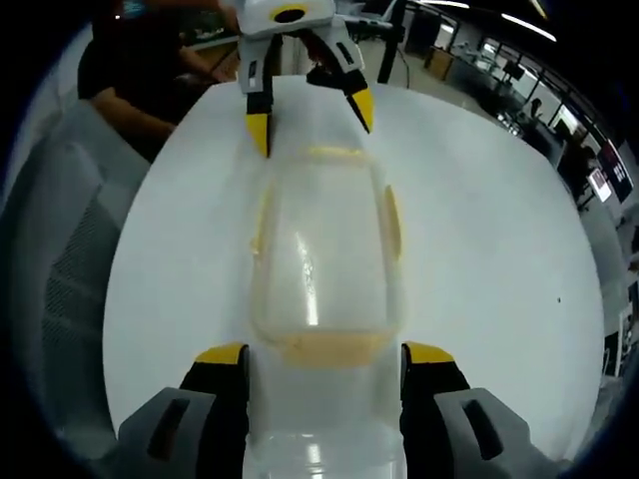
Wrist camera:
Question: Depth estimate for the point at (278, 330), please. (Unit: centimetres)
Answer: 13.4

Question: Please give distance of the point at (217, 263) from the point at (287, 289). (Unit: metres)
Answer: 0.060

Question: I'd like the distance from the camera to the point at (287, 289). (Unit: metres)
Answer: 0.148

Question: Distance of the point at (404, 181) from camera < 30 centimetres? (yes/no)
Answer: yes

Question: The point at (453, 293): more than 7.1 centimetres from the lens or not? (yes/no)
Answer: yes

